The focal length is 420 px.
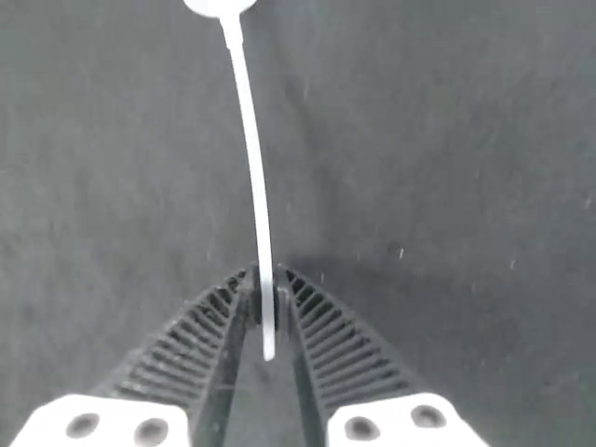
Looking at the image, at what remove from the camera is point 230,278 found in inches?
4.67

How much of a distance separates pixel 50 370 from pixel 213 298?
0.221 ft

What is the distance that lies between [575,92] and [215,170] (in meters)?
0.113

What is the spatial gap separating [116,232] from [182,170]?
2.9 centimetres

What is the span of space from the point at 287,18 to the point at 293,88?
22mm

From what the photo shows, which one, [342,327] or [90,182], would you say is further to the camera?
[90,182]

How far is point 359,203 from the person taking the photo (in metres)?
0.132

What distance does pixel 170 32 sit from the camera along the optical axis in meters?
0.137

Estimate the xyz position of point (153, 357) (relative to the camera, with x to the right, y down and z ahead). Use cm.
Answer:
(-3.0, 2.9, 9.1)

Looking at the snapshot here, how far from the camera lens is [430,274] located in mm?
130

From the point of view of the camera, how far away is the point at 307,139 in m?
0.133

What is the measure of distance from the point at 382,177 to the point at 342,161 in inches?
0.53

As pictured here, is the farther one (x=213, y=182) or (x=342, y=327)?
(x=213, y=182)

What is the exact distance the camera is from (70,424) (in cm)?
7.2

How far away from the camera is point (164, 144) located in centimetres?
13.6

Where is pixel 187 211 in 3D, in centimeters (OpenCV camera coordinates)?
(-3.4, -0.3, 13.5)

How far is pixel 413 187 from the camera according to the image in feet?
0.429

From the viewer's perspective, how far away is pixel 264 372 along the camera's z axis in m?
0.131

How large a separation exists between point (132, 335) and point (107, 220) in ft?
0.124

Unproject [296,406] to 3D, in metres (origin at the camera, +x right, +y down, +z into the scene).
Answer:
(0.001, 0.058, 0.130)

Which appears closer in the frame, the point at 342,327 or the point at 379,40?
the point at 342,327
